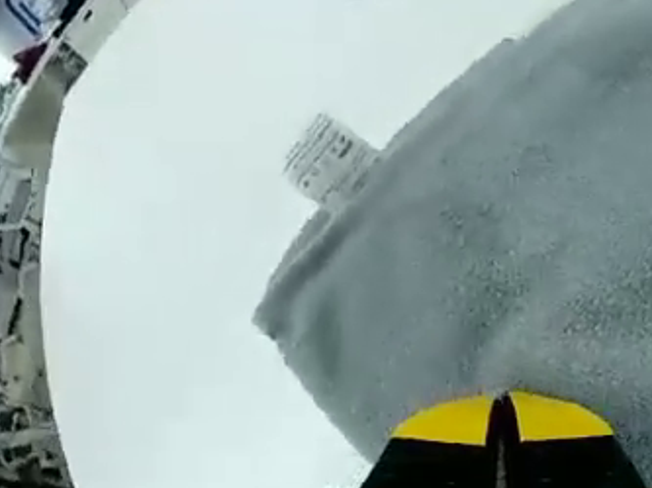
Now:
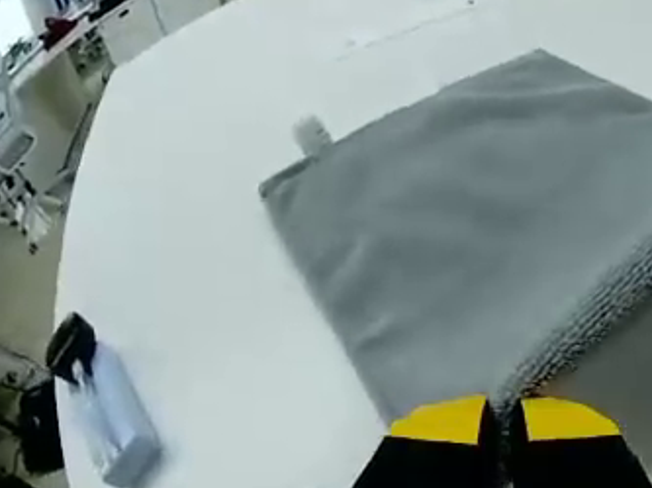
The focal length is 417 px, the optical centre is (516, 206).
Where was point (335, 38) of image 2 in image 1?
out of view
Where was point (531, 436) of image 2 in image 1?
on the gripper
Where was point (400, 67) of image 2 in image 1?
out of view
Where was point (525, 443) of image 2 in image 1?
on the gripper
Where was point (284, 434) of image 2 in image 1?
out of view
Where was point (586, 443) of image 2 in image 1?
on the gripper
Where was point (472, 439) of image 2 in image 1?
on the gripper
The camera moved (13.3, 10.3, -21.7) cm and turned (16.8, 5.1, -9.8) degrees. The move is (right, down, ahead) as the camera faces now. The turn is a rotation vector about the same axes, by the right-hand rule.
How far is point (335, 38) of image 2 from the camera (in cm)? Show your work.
Same point in image 1: out of view, so can't triangulate
Depth ~ 52.9 cm
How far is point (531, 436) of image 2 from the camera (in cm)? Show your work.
Same point in image 1: it moves with the camera, so can't triangulate
Depth ~ 8.1 cm
